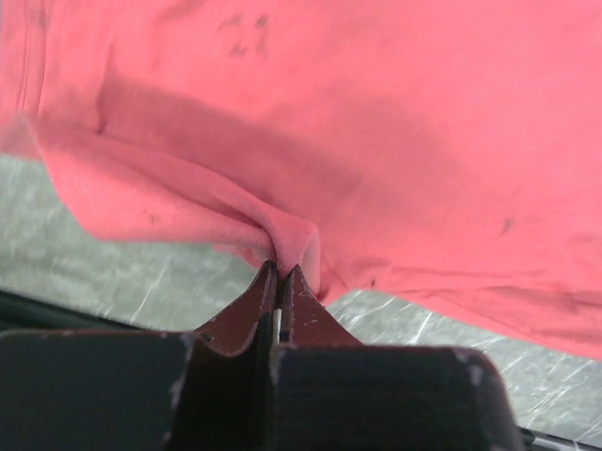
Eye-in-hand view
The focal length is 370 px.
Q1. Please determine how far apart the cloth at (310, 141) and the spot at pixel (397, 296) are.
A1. ~15 centimeters

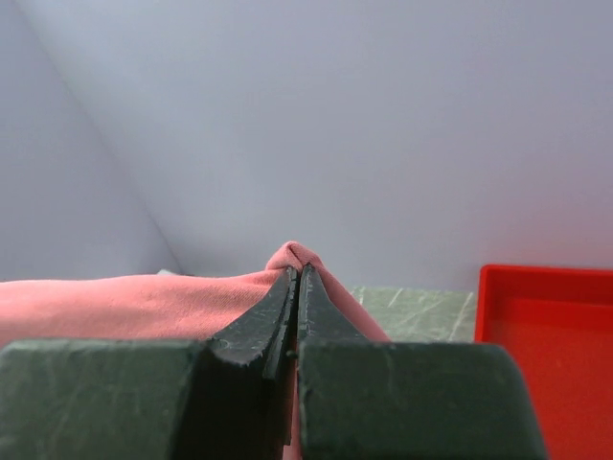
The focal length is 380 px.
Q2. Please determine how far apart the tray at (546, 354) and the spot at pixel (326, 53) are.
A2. ~62 centimeters

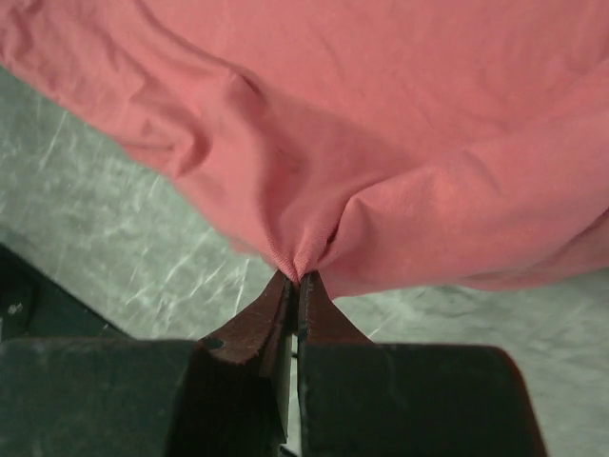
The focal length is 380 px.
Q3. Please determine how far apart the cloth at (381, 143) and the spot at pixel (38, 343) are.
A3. ~22 centimeters

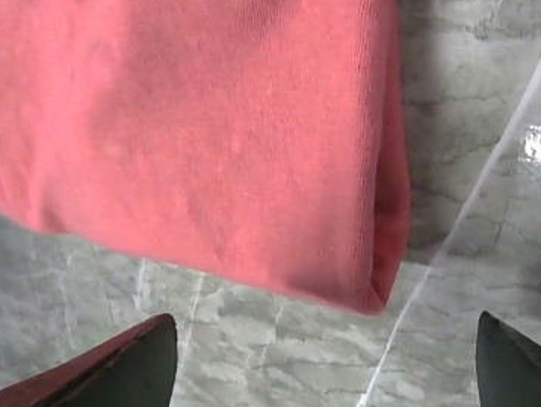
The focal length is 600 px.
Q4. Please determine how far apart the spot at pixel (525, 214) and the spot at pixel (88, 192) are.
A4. ~13 centimeters

